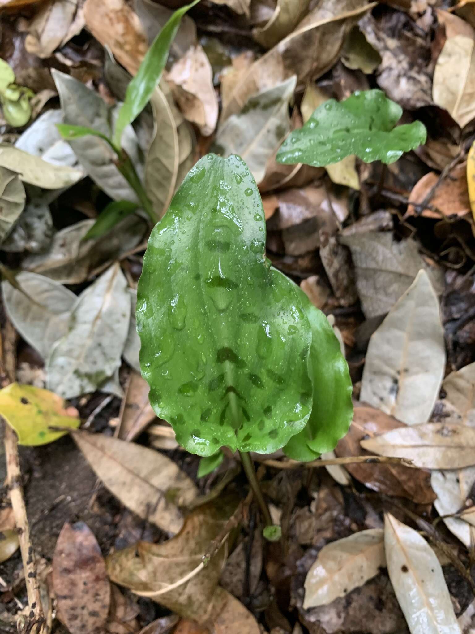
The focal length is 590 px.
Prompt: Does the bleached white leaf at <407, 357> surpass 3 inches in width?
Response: no

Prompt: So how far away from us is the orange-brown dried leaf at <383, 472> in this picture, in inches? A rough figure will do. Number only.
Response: 12

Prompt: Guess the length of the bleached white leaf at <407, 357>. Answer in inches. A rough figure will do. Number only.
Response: 3

